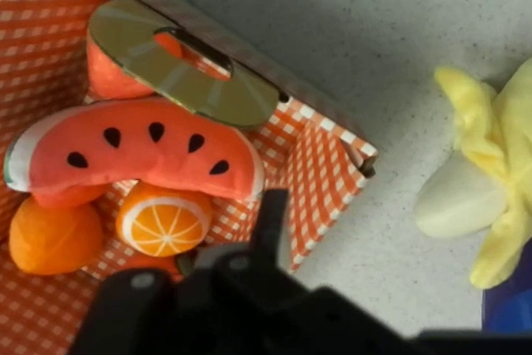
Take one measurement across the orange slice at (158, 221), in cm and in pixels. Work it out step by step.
Actual size ≈ 5.4 cm
Edge pixels: (119, 214), (208, 230)
Apparent size = √((208 - 119)² + (230 - 214)²) = 90 px
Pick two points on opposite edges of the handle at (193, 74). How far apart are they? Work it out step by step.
Actual size ≈ 7.6 cm
Edge pixels: (94, 12), (266, 120)
Apparent size = √((266 - 94)² + (120 - 12)²) = 203 px
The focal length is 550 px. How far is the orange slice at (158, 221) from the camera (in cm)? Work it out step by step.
Distance from the camera = focal length × actual size / apparent size = 550 × 5.4 / 90 = 33.0 cm
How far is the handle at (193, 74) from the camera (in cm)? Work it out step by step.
Distance from the camera = focal length × actual size / apparent size = 550 × 7.6 / 203 = 20.6 cm
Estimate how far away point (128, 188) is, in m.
0.37
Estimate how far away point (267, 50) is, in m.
0.33
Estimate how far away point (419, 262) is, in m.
0.38
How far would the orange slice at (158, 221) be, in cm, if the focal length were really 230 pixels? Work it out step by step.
Distance from the camera = focal length × actual size / apparent size = 230 × 5.4 / 90 = 13.8 cm
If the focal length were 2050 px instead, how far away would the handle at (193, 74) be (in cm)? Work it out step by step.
Distance from the camera = focal length × actual size / apparent size = 2050 × 7.6 / 203 = 76.7 cm
